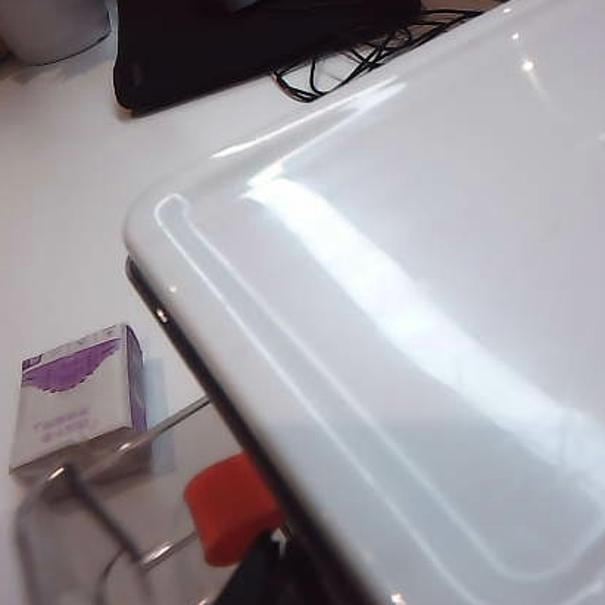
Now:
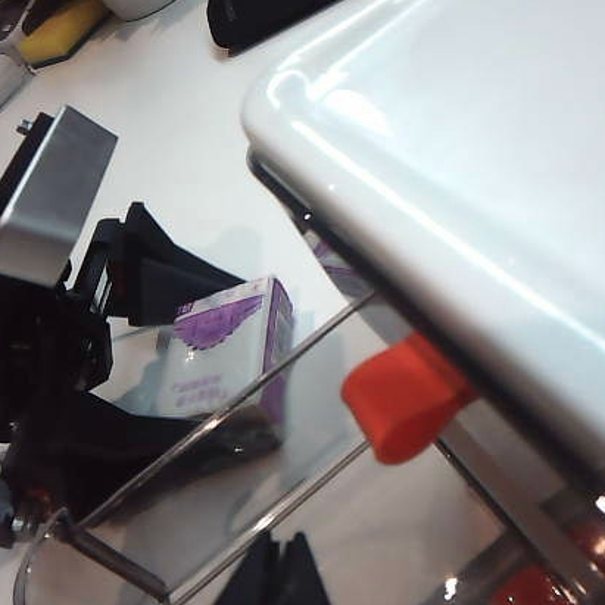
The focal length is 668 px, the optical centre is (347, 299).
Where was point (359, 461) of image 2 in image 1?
hidden
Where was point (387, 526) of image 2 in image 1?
hidden
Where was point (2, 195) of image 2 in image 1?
moved
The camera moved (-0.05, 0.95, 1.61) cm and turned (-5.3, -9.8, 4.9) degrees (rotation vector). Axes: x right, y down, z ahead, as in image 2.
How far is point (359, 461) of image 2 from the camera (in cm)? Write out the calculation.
Match in image 1: hidden, so can't triangulate
Estimated depth ≈ 25.8 cm
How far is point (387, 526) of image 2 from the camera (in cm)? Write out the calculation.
Match in image 1: hidden, so can't triangulate
Estimated depth ≈ 23.6 cm
